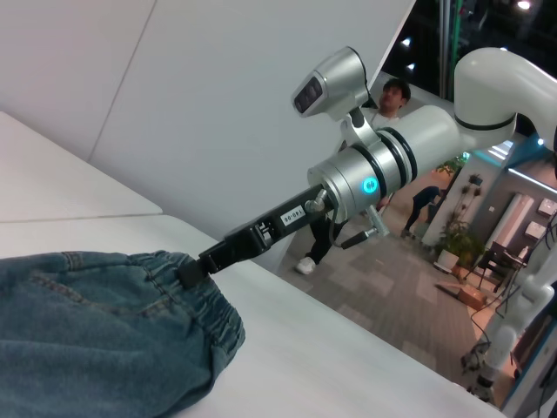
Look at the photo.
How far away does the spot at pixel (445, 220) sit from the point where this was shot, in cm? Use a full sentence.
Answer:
The depth of the spot at pixel (445, 220) is 509.1 cm.
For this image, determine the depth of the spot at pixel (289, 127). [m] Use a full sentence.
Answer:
The spot at pixel (289, 127) has a depth from the camera of 0.784 m.
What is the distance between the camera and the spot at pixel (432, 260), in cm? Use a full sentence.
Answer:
The camera sees the spot at pixel (432, 260) at a depth of 515.8 cm.
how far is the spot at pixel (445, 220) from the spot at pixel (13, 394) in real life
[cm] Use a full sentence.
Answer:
Measured point to point, the spot at pixel (13, 394) and the spot at pixel (445, 220) are 511.2 cm apart.
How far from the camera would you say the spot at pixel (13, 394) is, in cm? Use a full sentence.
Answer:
Along the camera's viewing axis, the spot at pixel (13, 394) is 30.4 cm out.
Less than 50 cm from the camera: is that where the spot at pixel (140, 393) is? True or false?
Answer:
true
